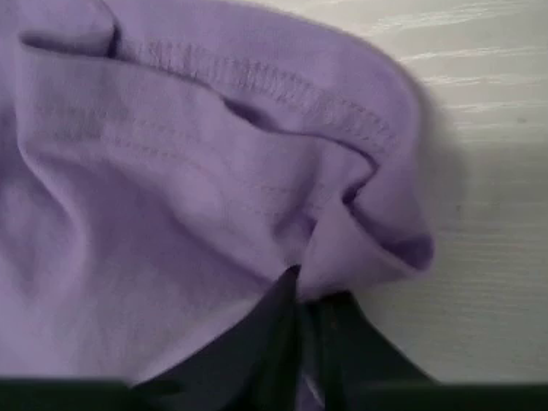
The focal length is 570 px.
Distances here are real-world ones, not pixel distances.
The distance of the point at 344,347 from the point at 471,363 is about 7 cm.
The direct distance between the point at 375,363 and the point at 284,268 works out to 6 cm.
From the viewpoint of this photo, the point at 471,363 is 15 cm away.
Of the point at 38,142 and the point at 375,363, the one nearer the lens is the point at 375,363.
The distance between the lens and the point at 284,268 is 14 cm.
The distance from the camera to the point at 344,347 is 9 cm.
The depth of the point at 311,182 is 13 cm.
